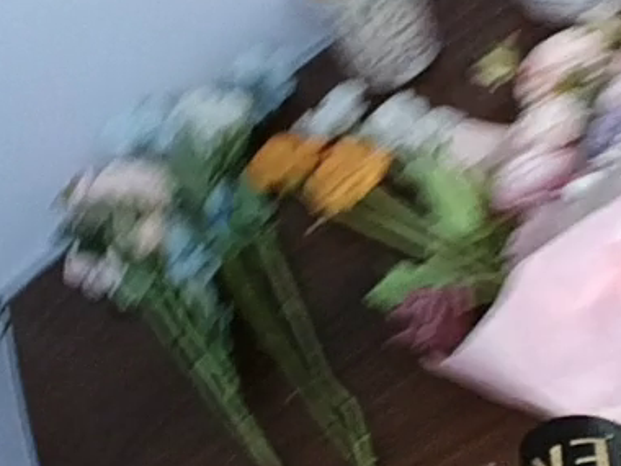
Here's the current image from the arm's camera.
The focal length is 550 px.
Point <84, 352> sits 510 millimeters from the camera.
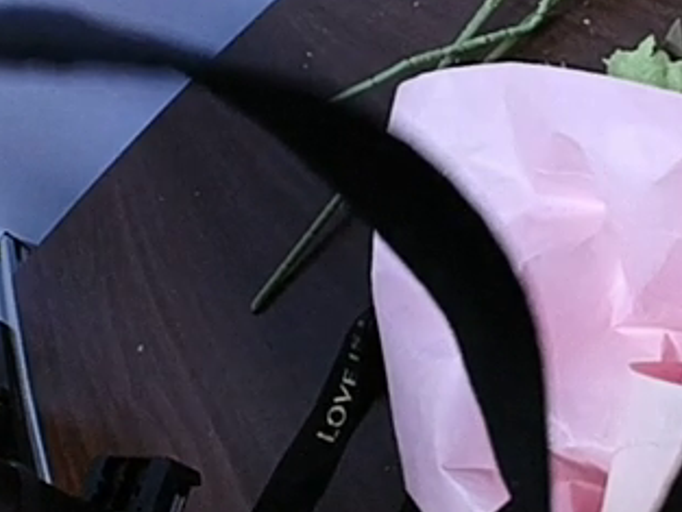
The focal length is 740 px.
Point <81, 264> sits 529 millimeters from the camera.
